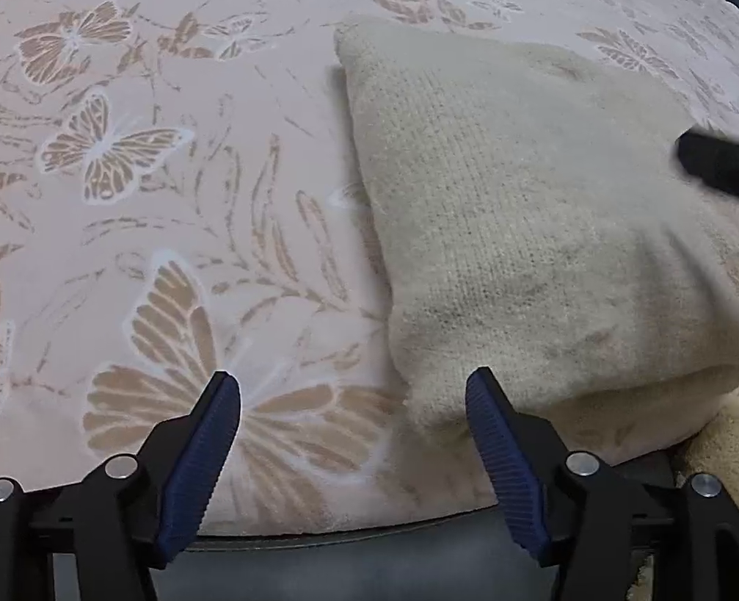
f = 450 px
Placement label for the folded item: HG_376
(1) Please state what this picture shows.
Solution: The picture shows a folded beige knitted item lying on a pale pink fabric with brown and white designs, with black and blue gripper fingers in the foreground.
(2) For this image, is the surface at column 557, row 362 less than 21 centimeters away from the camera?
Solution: Yes
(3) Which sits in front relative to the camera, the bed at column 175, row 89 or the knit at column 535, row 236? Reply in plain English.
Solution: The knit.
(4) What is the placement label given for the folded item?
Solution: The placement label given for the folded item is HG_376.
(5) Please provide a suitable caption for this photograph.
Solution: A robotic gripper is positioned before a folded knitted item on a patterned fabric surface.
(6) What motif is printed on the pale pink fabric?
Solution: Butterflies and leafy sprigs
